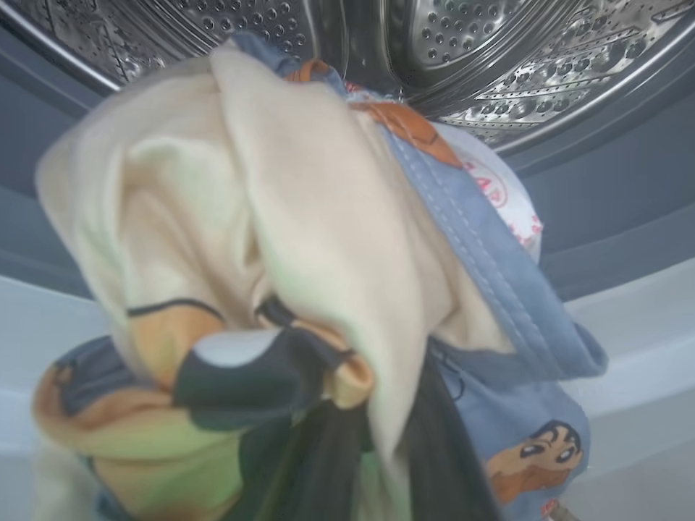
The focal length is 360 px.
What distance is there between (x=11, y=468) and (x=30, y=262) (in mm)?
110

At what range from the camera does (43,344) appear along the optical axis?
0.408 feet

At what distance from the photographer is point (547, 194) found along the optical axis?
0.13m

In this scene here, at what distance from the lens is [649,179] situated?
0.11 meters

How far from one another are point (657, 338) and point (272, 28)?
1.356 ft

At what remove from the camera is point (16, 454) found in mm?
142

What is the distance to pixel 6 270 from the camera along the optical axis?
103 millimetres

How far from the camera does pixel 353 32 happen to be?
15.03 inches

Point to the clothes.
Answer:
(276, 218)

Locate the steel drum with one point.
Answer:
[508,58]

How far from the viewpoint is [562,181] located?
0.13 meters

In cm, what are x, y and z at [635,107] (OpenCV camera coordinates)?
(11.5, -6.2, 13.1)

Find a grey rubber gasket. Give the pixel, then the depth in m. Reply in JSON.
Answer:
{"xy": [653, 166], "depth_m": 0.111}

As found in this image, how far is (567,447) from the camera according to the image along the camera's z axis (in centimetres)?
10.8

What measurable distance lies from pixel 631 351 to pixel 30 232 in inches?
8.99

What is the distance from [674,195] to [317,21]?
373mm

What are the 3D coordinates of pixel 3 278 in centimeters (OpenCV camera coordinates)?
(-9.3, 0.5, 10.4)
